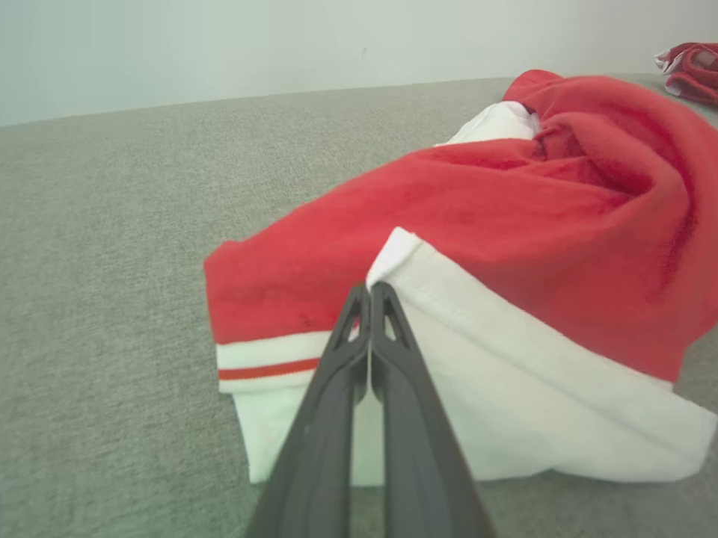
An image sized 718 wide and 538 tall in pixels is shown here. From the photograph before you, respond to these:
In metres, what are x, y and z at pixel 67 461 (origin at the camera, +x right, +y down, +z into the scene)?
(-0.092, 0.061, 0.108)

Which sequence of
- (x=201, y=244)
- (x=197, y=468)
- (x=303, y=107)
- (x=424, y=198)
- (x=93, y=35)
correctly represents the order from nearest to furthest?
(x=197, y=468), (x=424, y=198), (x=201, y=244), (x=303, y=107), (x=93, y=35)

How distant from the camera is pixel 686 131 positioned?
0.495 feet

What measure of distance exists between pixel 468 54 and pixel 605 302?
558mm

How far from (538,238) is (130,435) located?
6.01 inches

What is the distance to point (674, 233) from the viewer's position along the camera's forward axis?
0.440ft

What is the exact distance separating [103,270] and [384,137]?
0.621 ft

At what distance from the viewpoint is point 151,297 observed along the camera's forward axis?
0.490 ft

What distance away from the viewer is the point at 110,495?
0.337 ft

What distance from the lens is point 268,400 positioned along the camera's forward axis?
0.118 meters

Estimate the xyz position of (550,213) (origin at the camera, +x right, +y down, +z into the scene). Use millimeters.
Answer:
(72, -21, 134)

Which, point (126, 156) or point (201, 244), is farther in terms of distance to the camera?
point (126, 156)

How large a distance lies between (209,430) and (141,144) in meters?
0.210

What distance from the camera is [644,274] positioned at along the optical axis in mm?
131

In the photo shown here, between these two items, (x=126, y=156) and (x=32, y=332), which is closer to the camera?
(x=32, y=332)

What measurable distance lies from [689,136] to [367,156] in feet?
0.529

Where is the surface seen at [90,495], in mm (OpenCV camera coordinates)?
(-81, 68, 102)

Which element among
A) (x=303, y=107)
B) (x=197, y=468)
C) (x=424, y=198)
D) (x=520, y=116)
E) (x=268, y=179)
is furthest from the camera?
(x=303, y=107)

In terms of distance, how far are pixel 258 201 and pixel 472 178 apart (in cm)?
11.2

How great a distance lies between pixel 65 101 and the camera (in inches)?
16.88

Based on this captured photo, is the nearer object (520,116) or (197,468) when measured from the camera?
(197,468)

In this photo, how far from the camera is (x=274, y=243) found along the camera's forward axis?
125 millimetres

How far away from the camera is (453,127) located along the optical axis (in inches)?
10.76
